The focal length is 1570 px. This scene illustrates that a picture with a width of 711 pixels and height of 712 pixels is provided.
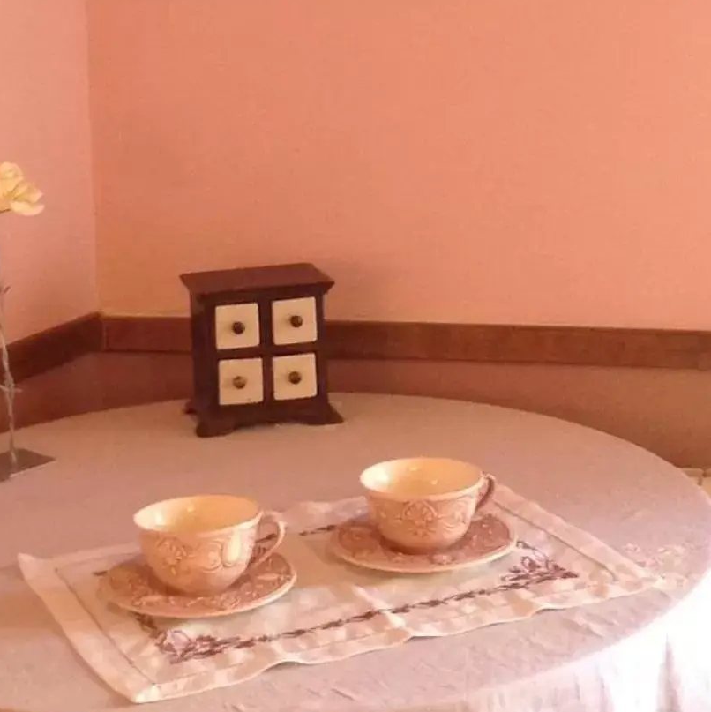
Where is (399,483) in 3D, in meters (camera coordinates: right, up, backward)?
(0.04, -0.12, -1.55)

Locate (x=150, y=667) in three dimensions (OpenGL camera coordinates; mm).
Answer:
(-166, -249, -1301)

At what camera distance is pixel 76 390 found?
2.32m

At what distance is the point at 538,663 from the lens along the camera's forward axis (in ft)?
4.29

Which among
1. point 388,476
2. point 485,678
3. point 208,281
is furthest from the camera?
point 208,281

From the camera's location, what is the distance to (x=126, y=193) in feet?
7.48

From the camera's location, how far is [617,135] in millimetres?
2056

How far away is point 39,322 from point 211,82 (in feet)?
1.35

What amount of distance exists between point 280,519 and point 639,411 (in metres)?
0.68

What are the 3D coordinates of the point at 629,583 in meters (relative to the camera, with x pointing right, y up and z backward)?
(0.25, -0.20, -1.46)

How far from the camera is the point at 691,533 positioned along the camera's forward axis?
1580mm

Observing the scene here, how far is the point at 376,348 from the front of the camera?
86.5 inches

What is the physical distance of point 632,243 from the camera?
2086mm

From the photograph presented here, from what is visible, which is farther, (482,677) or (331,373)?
(331,373)

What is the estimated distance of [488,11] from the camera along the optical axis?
6.76ft

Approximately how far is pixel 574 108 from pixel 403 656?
38.2 inches

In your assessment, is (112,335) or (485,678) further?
(112,335)

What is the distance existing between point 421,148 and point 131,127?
17.1 inches

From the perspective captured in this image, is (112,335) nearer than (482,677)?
No

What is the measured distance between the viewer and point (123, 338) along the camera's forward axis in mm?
2328

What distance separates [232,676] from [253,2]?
114cm

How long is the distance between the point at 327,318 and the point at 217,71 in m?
0.38

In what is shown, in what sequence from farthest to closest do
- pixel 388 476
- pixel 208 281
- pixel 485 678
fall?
pixel 208 281
pixel 388 476
pixel 485 678
